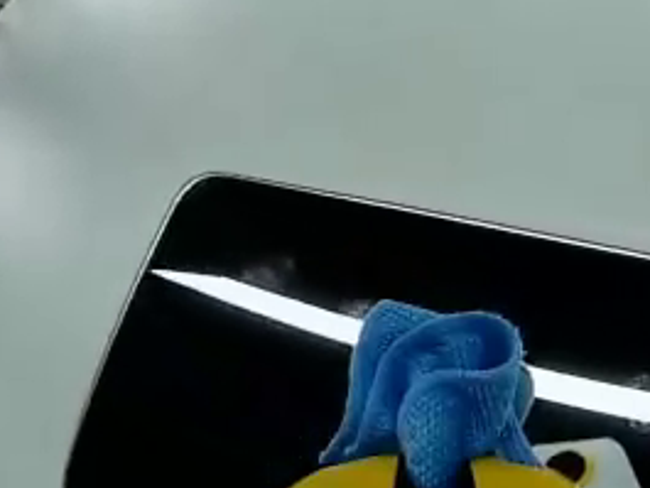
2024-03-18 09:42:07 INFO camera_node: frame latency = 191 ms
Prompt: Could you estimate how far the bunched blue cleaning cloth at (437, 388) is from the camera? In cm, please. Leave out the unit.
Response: 10.3

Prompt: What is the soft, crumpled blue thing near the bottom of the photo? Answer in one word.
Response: Cloth

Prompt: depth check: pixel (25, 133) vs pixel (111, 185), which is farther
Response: pixel (25, 133)

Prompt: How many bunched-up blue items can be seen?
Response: There is one bunched-up blue item.

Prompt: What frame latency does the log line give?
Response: 191 ms

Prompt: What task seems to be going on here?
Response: The gripper seems to be wiping a shiny black panel with a cloth.

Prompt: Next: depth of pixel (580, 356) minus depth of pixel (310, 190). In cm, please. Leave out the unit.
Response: -6.5

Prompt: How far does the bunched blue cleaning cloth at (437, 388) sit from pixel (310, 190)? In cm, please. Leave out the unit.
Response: 10.3

